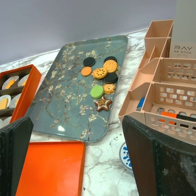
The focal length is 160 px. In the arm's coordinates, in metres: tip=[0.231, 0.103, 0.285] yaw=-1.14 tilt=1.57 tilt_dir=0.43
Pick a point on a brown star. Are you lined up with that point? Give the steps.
Brown star: at (103, 103)
Spot straight below the gripper: (126, 183)
Gap right in the image ≈ -0.023 m
Gap up in the image ≈ 0.206 m
Image right, in the arm's axes = (cos(yaw), sin(yaw)) = (cos(-1.14), sin(-1.14)) = (0.418, -0.909)
Image up, in the arm's axes = (-sin(yaw), cos(yaw)) = (0.909, 0.418)
Move = gap right × image right + gap up × image up = -0.023 × (0.418, -0.909) + 0.206 × (0.909, 0.418) = (0.178, 0.107) m
Goal = tip + move = (0.231, 0.103) + (0.178, 0.107) = (0.409, 0.210) m
Distance to move = √(0.178² + 0.107²) = 0.208 m
Lined up (within 0.02 m)? 0.208 ≥ 0.02, so no
